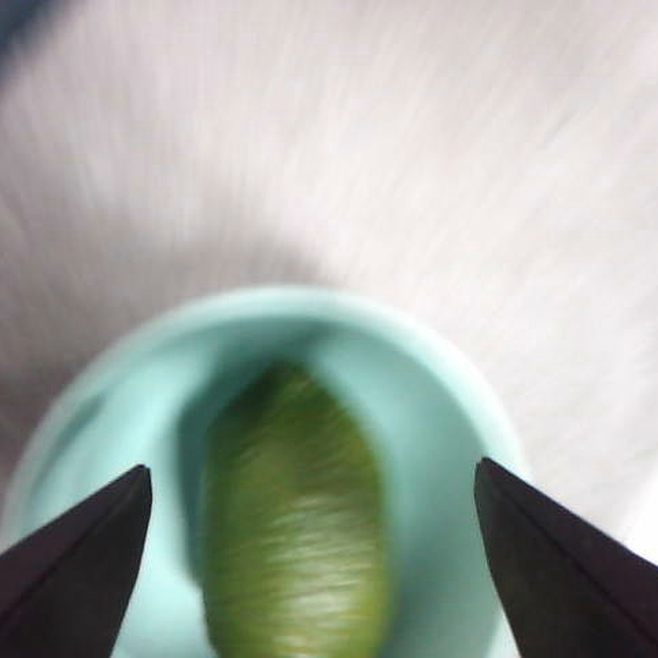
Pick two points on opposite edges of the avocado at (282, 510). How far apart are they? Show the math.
Actual span ≈ 4.6 cm
Endpoints: (203, 510), (383, 510)
Span in pixels = 383 - 203 = 180 px
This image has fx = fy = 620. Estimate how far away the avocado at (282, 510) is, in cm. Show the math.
Distance from the camera = focal length × actual span / span in pixels = 620 × 4.6 / 180 = 15.8 cm
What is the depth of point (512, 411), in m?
0.22
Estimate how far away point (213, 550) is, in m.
0.15
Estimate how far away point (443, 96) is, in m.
0.22
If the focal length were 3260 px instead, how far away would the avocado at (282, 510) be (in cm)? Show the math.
Distance from the camera = focal length × actual span / span in pixels = 3260 × 4.6 / 180 = 83.3 cm
